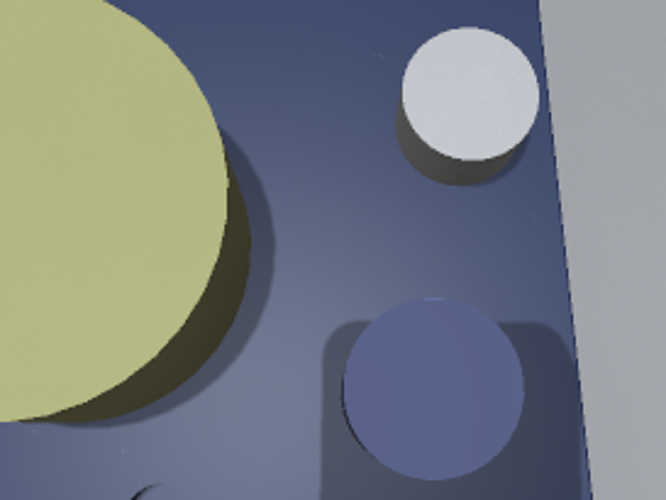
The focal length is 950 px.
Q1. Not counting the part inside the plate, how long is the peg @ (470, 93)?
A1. 1.5 cm

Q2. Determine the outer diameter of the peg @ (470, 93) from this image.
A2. 2.0 cm

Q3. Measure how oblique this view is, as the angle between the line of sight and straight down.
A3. 11 degrees

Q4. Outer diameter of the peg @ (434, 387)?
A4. 2.3 cm

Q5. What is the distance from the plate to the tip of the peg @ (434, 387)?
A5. 2.3 cm

